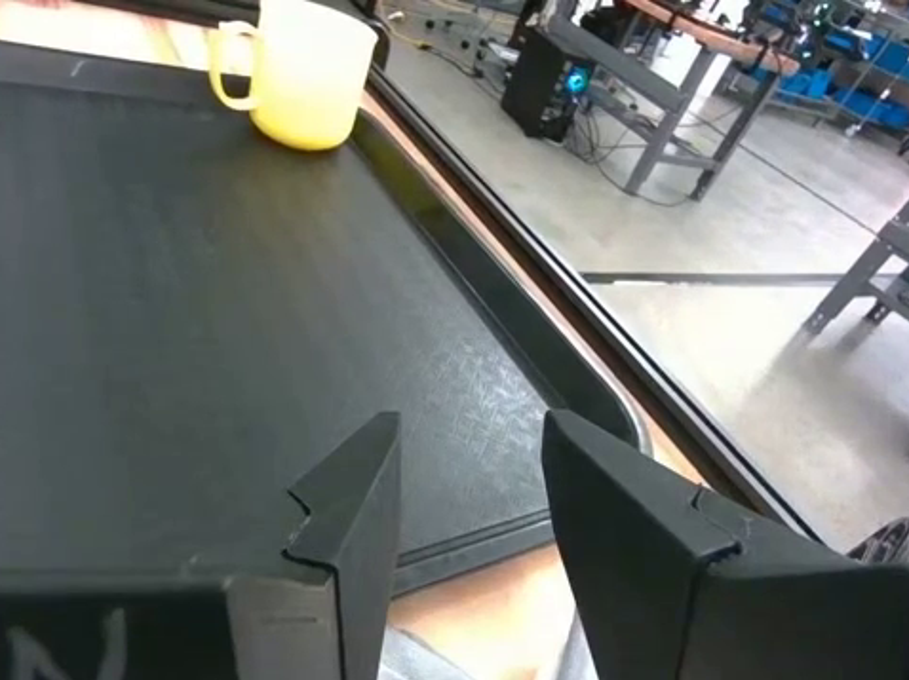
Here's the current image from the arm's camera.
Is the mug near [305, 71] still farther away than 70 cm along the line the tool tip is pointing?
no
I want to know the distance between the gripper fingertips and the tray near [109, 325]. Tell me briefly.
I estimate 23.7 cm.
Tell me if the mug near [305, 71] is further right than the fingers.
no
